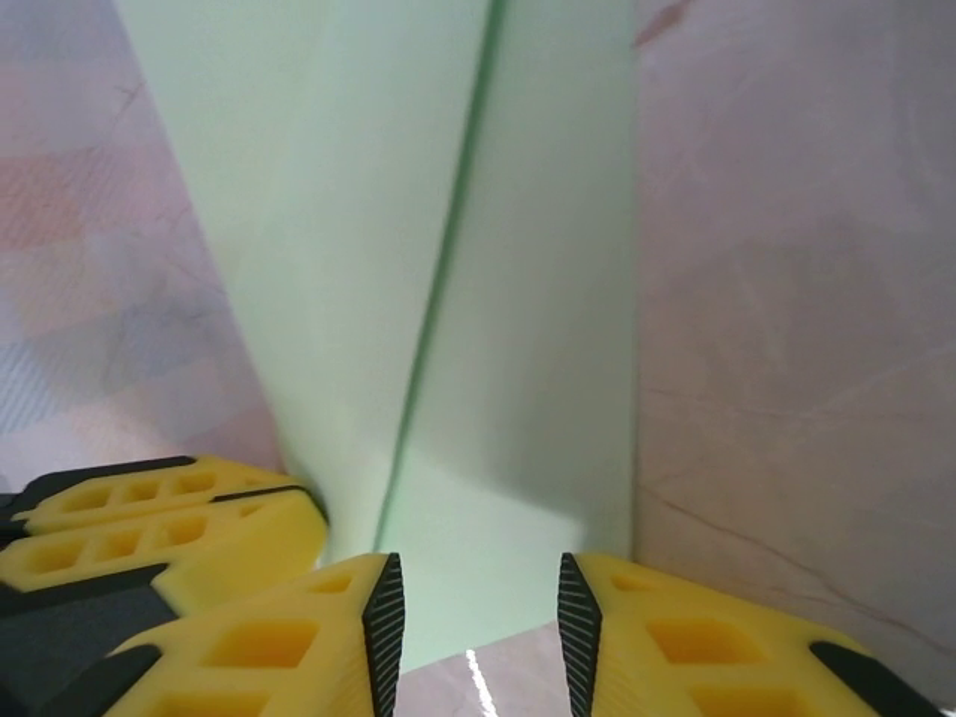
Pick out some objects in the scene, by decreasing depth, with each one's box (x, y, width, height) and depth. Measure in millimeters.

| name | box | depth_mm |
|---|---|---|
| light green paper | [118, 0, 370, 560] | 101 |
| light green paper | [381, 0, 255, 669] | 98 |

